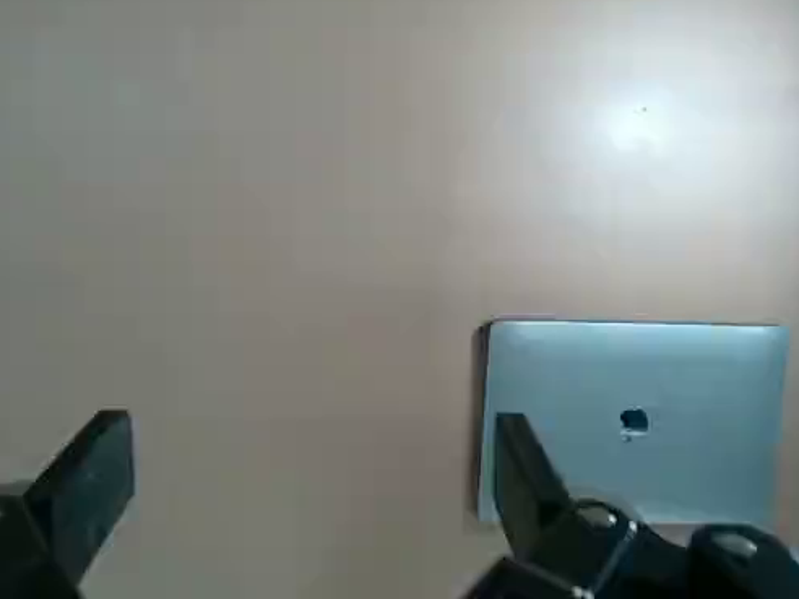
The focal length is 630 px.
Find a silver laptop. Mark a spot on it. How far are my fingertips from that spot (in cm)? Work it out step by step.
Where the fingertips would meet: pixel (317, 422), depth ≈ 15.6 cm
Silver laptop: pixel (656, 416), depth ≈ 62.5 cm
Forward = object depth - fingertip depth = 62.5 - 15.6 = 46.9 cm
Right of the fingertips ≈ 31.4 cm
Down from the fingertips ≈ 14.8 cm
Distance = √(forward² + right² + down²) = √(46.9² + 31.4² + 14.8²) = 58.3 cm
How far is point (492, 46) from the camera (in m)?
0.596
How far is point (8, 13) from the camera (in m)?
0.582
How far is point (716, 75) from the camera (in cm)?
60.4
